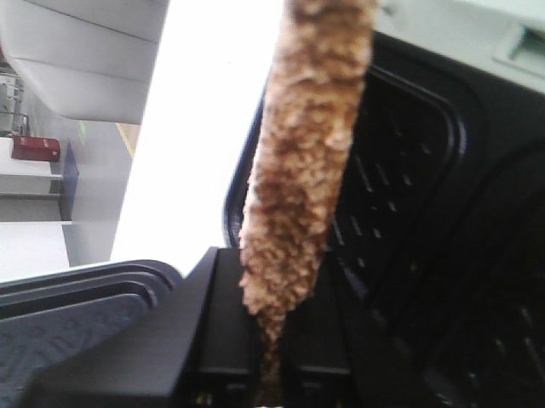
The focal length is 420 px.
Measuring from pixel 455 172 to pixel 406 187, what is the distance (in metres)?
0.019

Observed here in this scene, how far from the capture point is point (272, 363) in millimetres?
92

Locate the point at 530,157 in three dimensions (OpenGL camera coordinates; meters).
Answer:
(0.070, 0.007, -0.114)

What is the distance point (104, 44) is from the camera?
1164 mm

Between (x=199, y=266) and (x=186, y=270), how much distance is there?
34.2 centimetres

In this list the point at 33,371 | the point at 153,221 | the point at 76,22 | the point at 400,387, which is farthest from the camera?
the point at 76,22

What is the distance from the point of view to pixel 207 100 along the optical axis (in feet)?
1.371

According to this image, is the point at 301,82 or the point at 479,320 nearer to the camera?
the point at 301,82

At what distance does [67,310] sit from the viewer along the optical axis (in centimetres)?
20.4

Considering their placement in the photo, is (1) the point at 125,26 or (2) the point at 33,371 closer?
(2) the point at 33,371

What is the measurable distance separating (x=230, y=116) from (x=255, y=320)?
12.06 inches

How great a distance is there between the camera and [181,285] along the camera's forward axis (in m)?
0.091

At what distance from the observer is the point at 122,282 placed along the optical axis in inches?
8.72

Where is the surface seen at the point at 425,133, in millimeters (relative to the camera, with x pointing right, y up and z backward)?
(52, 17, -143)

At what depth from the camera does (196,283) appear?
0.302 feet

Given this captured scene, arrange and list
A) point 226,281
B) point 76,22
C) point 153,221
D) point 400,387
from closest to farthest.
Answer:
point 400,387
point 226,281
point 153,221
point 76,22

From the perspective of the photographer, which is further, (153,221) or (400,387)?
(153,221)

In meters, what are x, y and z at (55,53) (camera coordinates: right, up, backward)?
(-0.580, 0.353, -1.124)

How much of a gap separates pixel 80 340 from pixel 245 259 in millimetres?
148

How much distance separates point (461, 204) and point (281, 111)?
8.2 cm

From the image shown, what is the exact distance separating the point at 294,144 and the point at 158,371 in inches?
1.71

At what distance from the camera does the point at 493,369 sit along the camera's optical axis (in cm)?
12.1

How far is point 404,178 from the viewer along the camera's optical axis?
0.149 metres
